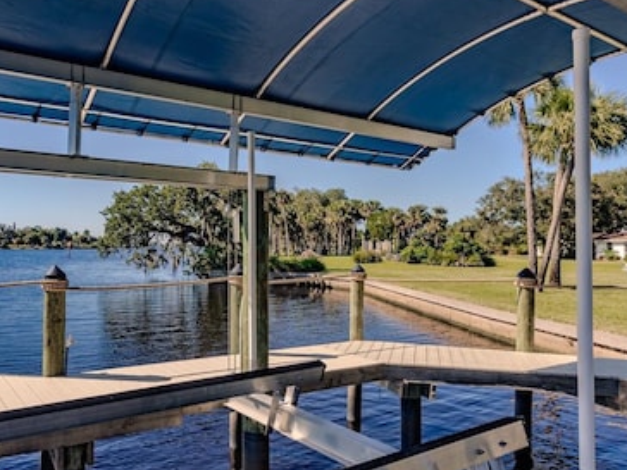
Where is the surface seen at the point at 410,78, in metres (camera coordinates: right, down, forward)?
(0.66, -1.09, 4.39)

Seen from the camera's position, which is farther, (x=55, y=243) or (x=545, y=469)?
(x=55, y=243)

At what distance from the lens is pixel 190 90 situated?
3971 mm

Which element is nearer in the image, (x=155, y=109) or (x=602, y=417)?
(x=155, y=109)

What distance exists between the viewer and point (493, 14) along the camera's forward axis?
11.9 ft

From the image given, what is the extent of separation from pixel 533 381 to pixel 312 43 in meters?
3.81

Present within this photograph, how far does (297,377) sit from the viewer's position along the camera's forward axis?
3978 millimetres

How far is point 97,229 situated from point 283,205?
17.5 m

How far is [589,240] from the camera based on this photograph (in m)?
2.55

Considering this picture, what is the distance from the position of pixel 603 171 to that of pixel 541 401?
45.5 metres

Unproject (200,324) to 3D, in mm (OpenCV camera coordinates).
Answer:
(-3088, 2436, 15540)

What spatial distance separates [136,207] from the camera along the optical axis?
3075 cm

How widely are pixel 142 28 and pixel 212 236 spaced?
27.4 metres

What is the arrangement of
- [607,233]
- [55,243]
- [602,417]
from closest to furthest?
[602,417] → [55,243] → [607,233]

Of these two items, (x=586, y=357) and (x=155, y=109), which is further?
(x=155, y=109)

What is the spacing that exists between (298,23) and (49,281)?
2.98 m

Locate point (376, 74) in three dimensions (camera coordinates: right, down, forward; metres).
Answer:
(0.41, -1.09, 4.26)

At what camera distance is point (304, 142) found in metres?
5.47

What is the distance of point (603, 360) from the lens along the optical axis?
6351 millimetres

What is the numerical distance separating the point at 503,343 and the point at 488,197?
39667 millimetres

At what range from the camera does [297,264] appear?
110 feet

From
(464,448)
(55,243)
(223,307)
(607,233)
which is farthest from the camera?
(607,233)

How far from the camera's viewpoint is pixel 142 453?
18.6 ft
